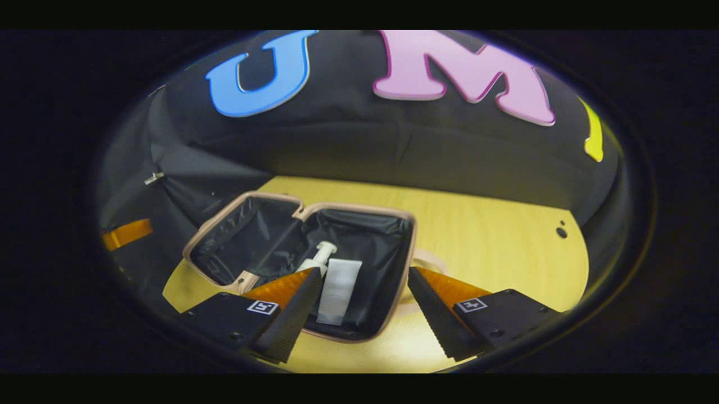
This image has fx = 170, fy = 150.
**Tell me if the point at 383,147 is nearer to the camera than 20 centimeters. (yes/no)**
No.

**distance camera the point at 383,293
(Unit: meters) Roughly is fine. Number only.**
0.22

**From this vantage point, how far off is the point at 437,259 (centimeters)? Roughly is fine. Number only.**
24

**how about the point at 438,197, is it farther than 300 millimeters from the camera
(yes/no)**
Yes.

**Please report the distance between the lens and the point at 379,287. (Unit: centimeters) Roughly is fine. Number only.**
25

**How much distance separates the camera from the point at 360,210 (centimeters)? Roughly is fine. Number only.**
32

